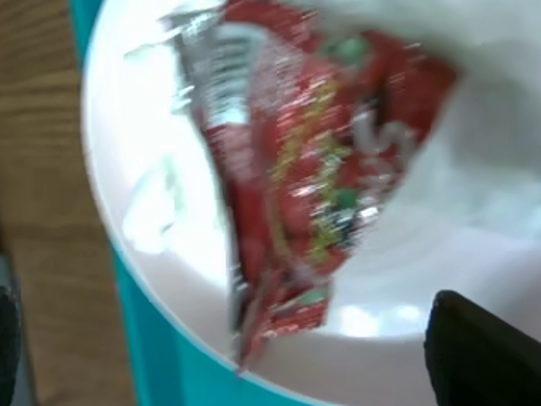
Would the paper at (500,115) remain out of reach after the fingertips travel 8.8 inches straight toward it? Yes or no?
Answer:
No.
Considering only down and up in the image, which one brings the gripper closer to the wrapper at (306,162)?
Answer:
Up.
which way from the wrapper at (306,162) is the gripper in the image, left or right?
Answer:
Left.
Does the gripper undershoot the wrapper at (306,162) with its fingertips when it advances 2.6 inches in its pointing direction? Yes or no?
Answer:
No.
